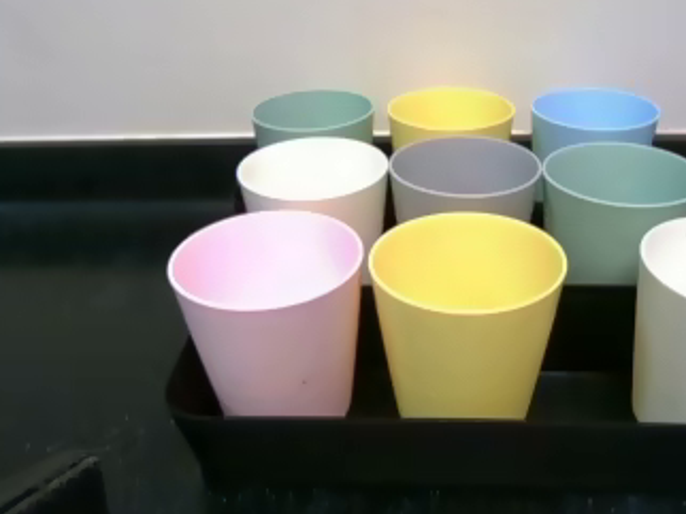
- If the photo were cut along a vertical line running between the pink cup at pixel (x=265, y=269) and the yellow cup at pixel (x=467, y=267), which piece would hold the yellow cup at pixel (x=467, y=267), the right or left one?
- right
- Suppose the pink cup at pixel (x=265, y=269) was accidentally set down in the yellow cup at pixel (x=467, y=267)'s spot. To return it, should it go left or right in this view?
- left
